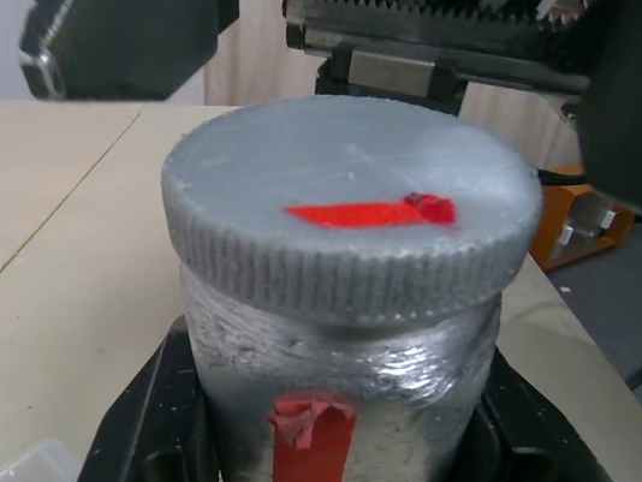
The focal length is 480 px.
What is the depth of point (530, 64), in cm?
7.9
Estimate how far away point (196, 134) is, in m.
0.07
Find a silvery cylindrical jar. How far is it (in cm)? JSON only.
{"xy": [305, 310], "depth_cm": 5.1}
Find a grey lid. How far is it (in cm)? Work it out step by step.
Position in the image: (267, 158)
Edge pixels: (166, 210), (539, 210)
Size in pixels = 539 − 166 = 373 px
Actual size ≈ 4.4 cm
Distance from the camera = focal length × actual size ÷ size in pixels = 480 × 4.4 ÷ 373 = 5.7 cm
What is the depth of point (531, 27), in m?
0.08
